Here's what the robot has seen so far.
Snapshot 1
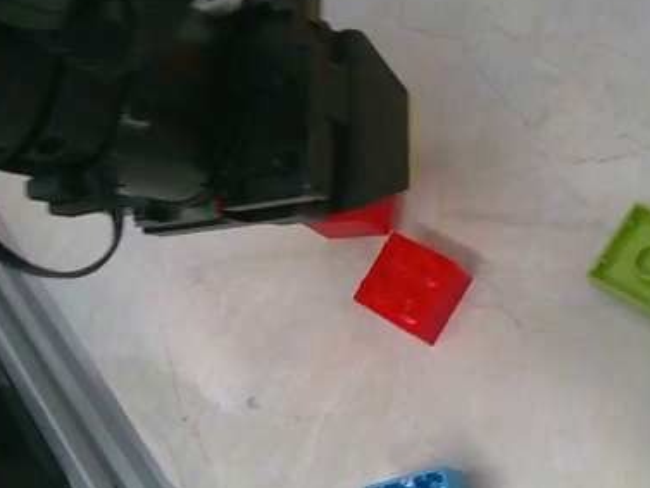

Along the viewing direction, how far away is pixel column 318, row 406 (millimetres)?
276 millimetres

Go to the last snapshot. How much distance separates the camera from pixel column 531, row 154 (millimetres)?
268 millimetres

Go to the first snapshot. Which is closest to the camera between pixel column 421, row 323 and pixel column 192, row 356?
Pixel column 421, row 323

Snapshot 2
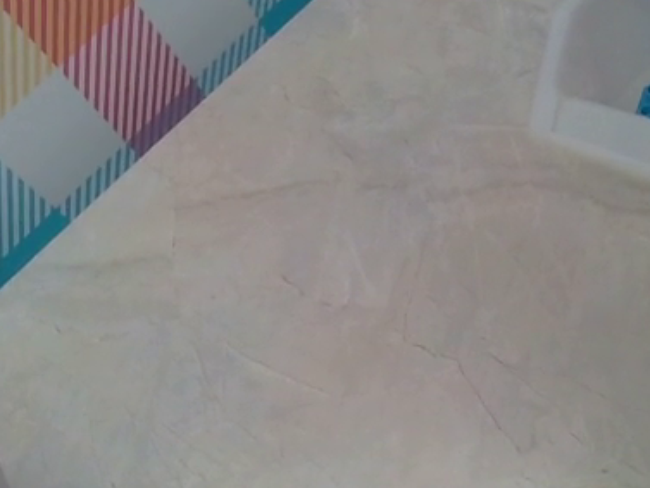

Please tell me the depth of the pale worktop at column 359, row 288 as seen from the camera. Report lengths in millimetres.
397 millimetres

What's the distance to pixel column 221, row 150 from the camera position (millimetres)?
548 millimetres

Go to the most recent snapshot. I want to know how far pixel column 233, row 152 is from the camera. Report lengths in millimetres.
539 millimetres

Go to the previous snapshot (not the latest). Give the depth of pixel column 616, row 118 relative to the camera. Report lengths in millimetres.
254 millimetres

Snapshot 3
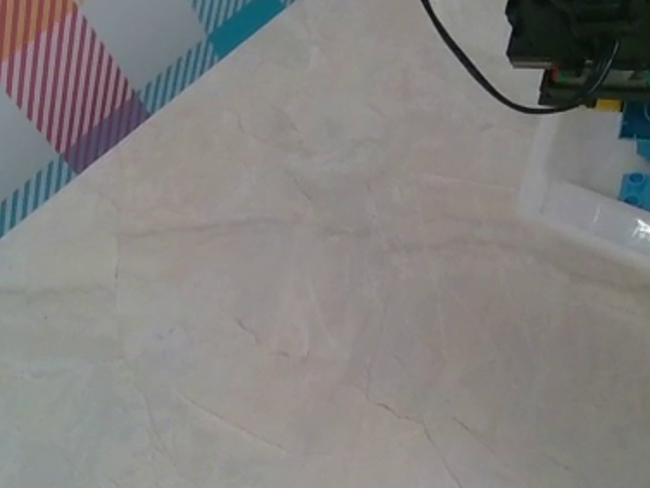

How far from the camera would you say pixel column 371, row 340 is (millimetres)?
376 millimetres

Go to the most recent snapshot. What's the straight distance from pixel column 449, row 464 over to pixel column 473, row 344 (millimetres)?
68 millimetres

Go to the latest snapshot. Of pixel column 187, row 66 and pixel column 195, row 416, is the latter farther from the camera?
No

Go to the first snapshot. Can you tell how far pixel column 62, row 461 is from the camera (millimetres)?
339 millimetres

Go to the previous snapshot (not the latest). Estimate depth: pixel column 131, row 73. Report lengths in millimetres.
630 millimetres

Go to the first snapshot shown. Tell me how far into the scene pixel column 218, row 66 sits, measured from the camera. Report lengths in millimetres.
191 millimetres

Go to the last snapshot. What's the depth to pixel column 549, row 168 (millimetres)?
348 millimetres

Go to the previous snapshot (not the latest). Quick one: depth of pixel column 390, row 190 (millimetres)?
437 millimetres

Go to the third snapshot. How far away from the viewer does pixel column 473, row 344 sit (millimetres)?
355 millimetres

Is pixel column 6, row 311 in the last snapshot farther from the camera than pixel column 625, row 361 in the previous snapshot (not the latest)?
Yes

